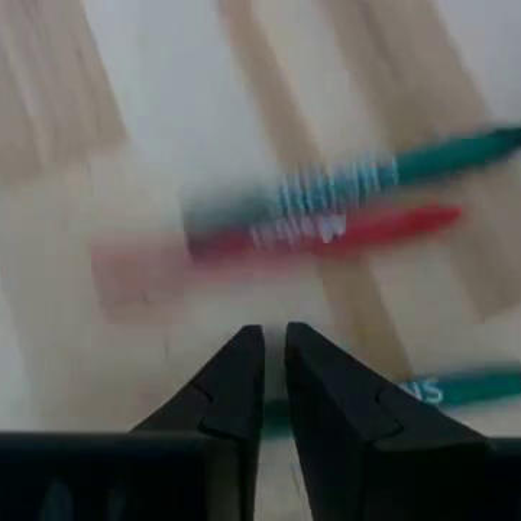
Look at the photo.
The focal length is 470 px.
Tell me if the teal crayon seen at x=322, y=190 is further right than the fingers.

Yes

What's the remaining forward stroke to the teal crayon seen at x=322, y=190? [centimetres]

2.1 cm

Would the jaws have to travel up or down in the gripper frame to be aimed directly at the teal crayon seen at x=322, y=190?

Up

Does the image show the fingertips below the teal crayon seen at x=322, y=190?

Yes

